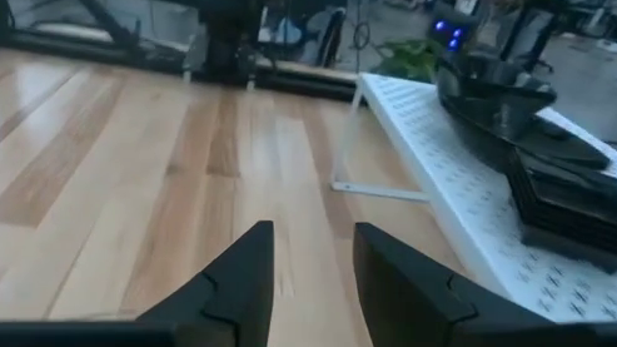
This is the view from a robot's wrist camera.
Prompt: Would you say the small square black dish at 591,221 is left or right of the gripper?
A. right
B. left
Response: A.

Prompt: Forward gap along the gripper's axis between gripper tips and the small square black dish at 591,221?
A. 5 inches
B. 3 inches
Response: B.

